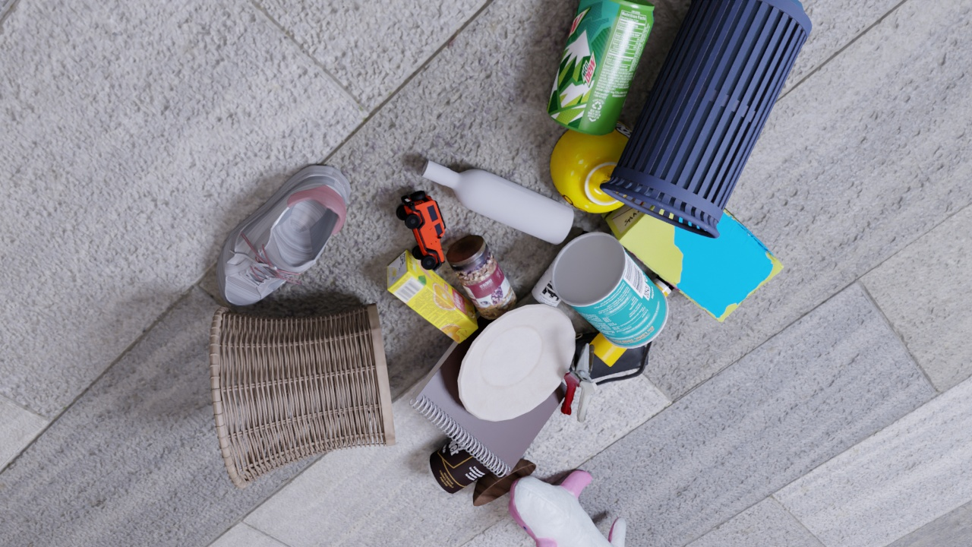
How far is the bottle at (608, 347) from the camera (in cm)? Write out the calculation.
Edges: (664, 282), (598, 358)
Actual span ~ 14.1 cm
Span in pixels = sqrt((664 - 598)**2 + (358 - 282)**2) = 101 px
Focal length ~ 700 px
Depth = focal length * actual span / span in pixels = 700 * 14.1 / 101 = 97.7 cm
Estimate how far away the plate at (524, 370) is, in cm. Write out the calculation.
Edges: (461, 362), (571, 362)
Actual span ~ 15.4 cm
Span in pixels = 571 - 461 = 110 px
Depth = focal length * actual span / span in pixels = 700 * 15.4 / 110 = 98.0 cm
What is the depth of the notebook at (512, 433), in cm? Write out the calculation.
Edges: (436, 364), (536, 436)
Actual span ~ 17.9 cm
Span in pixels = sqrt((536 - 436)**2 + (436 - 364)**2) = 123 px
Depth = focal length * actual span / span in pixels = 700 * 17.9 / 123 = 101.9 cm
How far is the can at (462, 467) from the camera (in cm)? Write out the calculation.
Edges: (438, 483), (475, 457)
Actual span ~ 7.1 cm
Span in pixels = sqrt((475 - 438)**2 + (483 - 457)**2) = 45 px
Depth = focal length * actual span / span in pixels = 700 * 7.1 / 45 = 110.4 cm
